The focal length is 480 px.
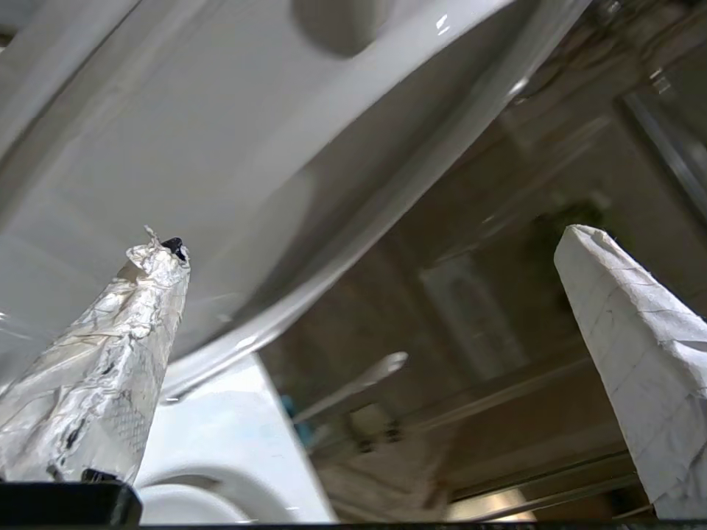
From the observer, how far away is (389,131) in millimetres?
325

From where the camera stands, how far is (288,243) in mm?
387

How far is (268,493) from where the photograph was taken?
497mm

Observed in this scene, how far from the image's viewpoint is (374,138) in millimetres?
327

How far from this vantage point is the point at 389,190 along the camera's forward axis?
14.16 inches

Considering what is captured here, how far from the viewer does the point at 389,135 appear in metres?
0.328

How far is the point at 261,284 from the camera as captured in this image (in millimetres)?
405

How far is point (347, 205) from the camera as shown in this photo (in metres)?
0.374

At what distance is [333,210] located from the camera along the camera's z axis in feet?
1.233
